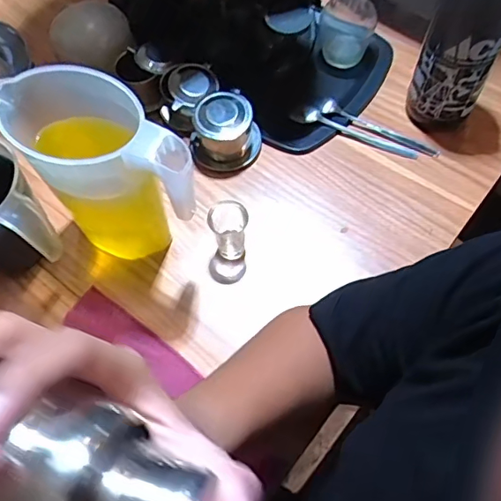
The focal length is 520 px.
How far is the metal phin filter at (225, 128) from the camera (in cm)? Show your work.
Edges: (225, 91), (225, 175)
Actual size parallel to the image plane ≈ 10.7 cm
Size in the image = 175 − 91 = 84 px
Distance from the camera = focal length × actual size ÷ size in the image = 520 × 10.7 ÷ 84 = 66.2 cm
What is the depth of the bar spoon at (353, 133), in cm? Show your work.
Edges: (293, 112), (418, 154)
Actual size parallel to the image plane ≈ 17.1 cm
Size in the image = √((418 − 293)² + (154 − 112)²) = 132 px
Distance from the camera = focal length × actual size ÷ size in the image = 520 × 17.1 ÷ 132 = 67.4 cm
